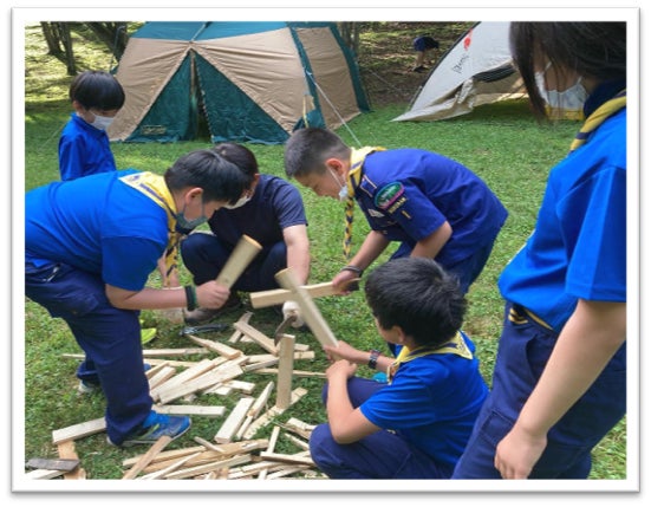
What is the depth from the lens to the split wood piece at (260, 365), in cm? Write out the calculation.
Opposite edges: (242, 370), (278, 360)
Physical size across the view ≈ 25.5 cm
Apparent size = √((278 - 242)² + (370 - 360)²) = 37 px
Focal length ≈ 590 px
Distance from the camera = focal length × physical size / apparent size = 590 × 25.5 / 37 = 406.6 cm
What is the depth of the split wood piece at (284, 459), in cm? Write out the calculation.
Opposite edges: (259, 455), (313, 461)
Physical size across the view ≈ 28.3 cm
Apparent size = √((313 - 259)² + (461 - 455)²) = 54 px
Distance from the camera = focal length × physical size / apparent size = 590 × 28.3 / 54 = 309.2 cm
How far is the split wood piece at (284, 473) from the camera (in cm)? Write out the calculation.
Opposite edges: (266, 476), (308, 467)
Physical size across the view ≈ 21.9 cm
Apparent size = √((308 - 266)² + (476 - 467)²) = 43 px
Distance from the camera = focal length × physical size / apparent size = 590 × 21.9 / 43 = 300.5 cm
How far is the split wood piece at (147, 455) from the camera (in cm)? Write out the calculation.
Opposite edges: (168, 436), (125, 479)
Physical size across the view ≈ 32.7 cm
Apparent size = √((168 - 125)² + (479 - 436)²) = 61 px
Distance from the camera = focal length × physical size / apparent size = 590 × 32.7 / 61 = 316.3 cm
